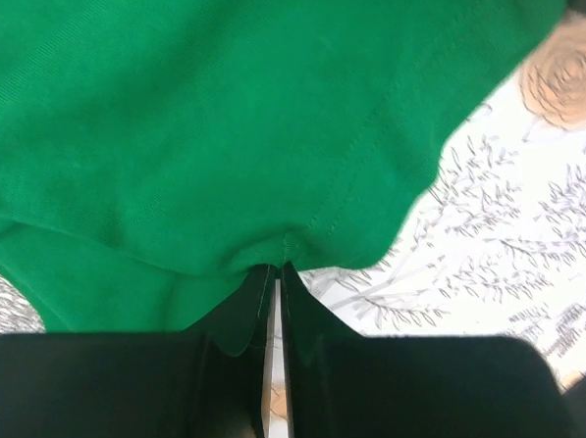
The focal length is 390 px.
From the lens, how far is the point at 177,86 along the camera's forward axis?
0.402 ft

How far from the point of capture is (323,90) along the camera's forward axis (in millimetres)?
128

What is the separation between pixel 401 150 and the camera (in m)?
0.134

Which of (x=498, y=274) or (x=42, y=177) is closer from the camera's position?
(x=42, y=177)

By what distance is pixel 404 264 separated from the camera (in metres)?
0.156

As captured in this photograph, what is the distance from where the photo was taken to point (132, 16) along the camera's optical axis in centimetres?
11.2

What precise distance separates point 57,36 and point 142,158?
0.142ft

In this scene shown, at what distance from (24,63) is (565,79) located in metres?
0.181

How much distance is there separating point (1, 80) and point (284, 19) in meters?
0.090

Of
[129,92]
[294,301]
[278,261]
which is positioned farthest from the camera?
[278,261]

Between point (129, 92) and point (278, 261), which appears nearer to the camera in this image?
point (129, 92)

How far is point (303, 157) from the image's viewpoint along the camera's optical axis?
0.133 meters

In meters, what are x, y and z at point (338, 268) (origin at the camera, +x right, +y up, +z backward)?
(0.018, -0.020, -0.155)

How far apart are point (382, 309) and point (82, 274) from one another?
0.118 metres

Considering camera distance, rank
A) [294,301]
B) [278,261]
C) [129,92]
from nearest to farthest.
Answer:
1. [294,301]
2. [129,92]
3. [278,261]

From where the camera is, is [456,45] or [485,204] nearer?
[456,45]

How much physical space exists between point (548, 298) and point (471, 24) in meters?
0.117

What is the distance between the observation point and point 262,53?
0.401ft

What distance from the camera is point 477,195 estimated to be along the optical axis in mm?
150

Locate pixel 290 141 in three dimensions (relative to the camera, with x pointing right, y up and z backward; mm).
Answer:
(-1, 26, -131)

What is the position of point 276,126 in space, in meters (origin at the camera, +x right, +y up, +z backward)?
(-0.006, 0.031, -0.129)

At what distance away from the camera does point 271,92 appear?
12.6 centimetres

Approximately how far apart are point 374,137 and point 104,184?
0.093 meters
